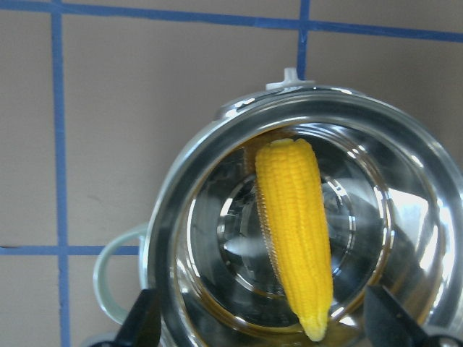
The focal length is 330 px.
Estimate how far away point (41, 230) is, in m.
0.34
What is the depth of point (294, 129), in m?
0.27
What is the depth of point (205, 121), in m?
0.34
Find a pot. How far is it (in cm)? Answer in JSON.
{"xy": [393, 183], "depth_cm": 27.5}
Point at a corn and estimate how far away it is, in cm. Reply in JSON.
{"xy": [290, 198], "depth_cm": 25.9}
